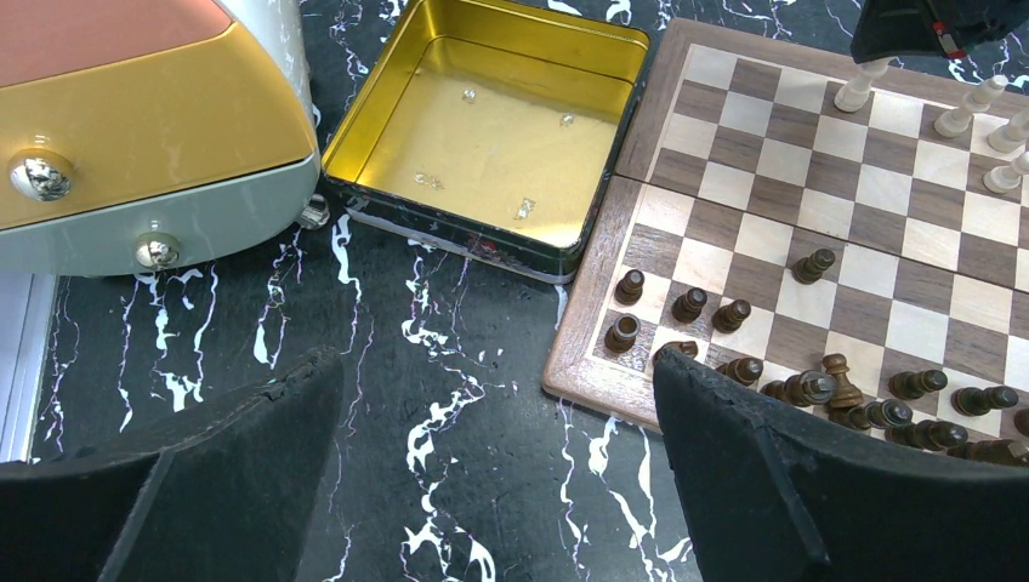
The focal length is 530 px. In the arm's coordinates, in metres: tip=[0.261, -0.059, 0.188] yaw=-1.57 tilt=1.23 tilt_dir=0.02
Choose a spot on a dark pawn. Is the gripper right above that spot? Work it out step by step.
Dark pawn: at (973, 400)
Going straight down, the gripper lands at: (515, 426)
Error right in the picture: about 0.240 m
Error up in the picture: about 0.008 m
Picture right, in the arm's axes = (cos(yaw), sin(yaw)) = (cos(-1.57), sin(-1.57)) = (0.001, -1.000)
Picture up, in the arm's axes = (-sin(yaw), cos(yaw)) = (1.000, 0.001)
Move = error right * picture right + error up * picture up = 0.240 * (0.001, -1.000) + 0.008 * (1.000, 0.001) = (0.008, -0.240) m
Goal = tip + move = (0.261, -0.059) + (0.008, -0.240) = (0.269, -0.299) m
Distance to move = sqrt(0.008^2 + (-0.240)^2) = 0.240 m
Lined up (within 0.02 m)? 0.240 >= 0.02, so no
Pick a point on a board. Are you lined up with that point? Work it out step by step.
Board: at (916, 306)
Going straight down, the gripper lands at: (515, 426)
Error right in the picture: about 0.231 m
Error up in the picture: about 0.064 m
Picture right, in the arm's axes = (cos(yaw), sin(yaw)) = (cos(-1.57), sin(-1.57)) = (0.001, -1.000)
Picture up, in the arm's axes = (-sin(yaw), cos(yaw)) = (1.000, 0.001)
Move = error right * picture right + error up * picture up = 0.231 * (0.001, -1.000) + 0.064 * (1.000, 0.001) = (0.064, -0.231) m
Goal = tip + move = (0.261, -0.059) + (0.064, -0.231) = (0.325, -0.290) m
Distance to move = sqrt(0.064^2 + (-0.231)^2) = 0.240 m
Lined up (within 0.02 m)? 0.240 >= 0.02, so no
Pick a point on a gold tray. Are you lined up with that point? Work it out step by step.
Gold tray: at (481, 126)
Going straight down, the gripper lands at: (515, 426)
Error right in the picture: about -0.025 m
Error up in the picture: about 0.213 m
Picture right, in the arm's axes = (cos(yaw), sin(yaw)) = (cos(-1.57), sin(-1.57)) = (0.001, -1.000)
Picture up, in the arm's axes = (-sin(yaw), cos(yaw)) = (1.000, 0.001)
Move = error right * picture right + error up * picture up = -0.025 * (0.001, -1.000) + 0.213 * (1.000, 0.001) = (0.213, 0.025) m
Goal = tip + move = (0.261, -0.059) + (0.213, 0.025) = (0.474, -0.034) m
Distance to move = sqrt(0.213^2 + 0.025^2) = 0.214 m
Lined up (within 0.02 m)? 0.214 >= 0.02, so no
